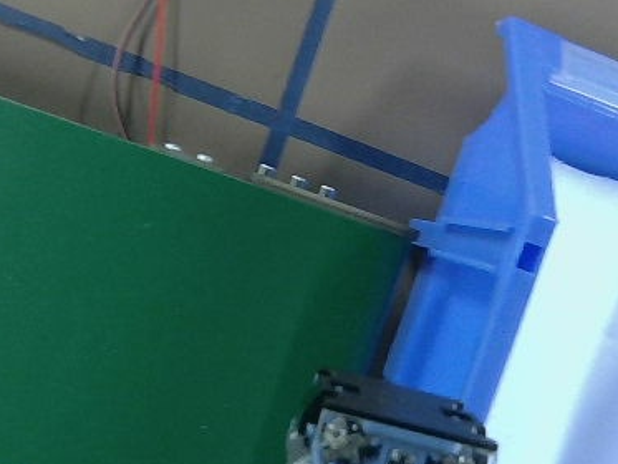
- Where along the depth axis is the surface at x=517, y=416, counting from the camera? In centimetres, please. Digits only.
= 40.1
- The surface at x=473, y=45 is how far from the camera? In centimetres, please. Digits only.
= 41.5
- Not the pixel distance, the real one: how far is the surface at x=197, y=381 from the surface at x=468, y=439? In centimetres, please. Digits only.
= 19.9
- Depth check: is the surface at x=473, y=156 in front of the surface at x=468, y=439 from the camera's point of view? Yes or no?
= No
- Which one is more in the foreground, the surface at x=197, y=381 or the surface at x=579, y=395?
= surface at x=197, y=381
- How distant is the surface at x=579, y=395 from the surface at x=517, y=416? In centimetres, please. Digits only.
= 3.6
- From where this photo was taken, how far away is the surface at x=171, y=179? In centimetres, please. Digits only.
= 32.4
